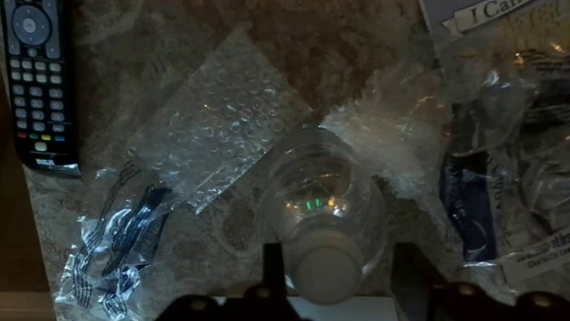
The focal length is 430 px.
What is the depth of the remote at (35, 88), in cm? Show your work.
Physical size ~ 5.2 cm
Opposite edges: (7, 91), (73, 86)
Size in pixels = sqrt((73 - 7)**2 + (91 - 86)**2) = 66 px
Depth = focal length * physical size / size in pixels = 430 * 5.2 / 66 = 33.9 cm
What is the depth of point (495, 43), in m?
0.30
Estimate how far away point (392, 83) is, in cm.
29.7
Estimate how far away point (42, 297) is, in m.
1.11
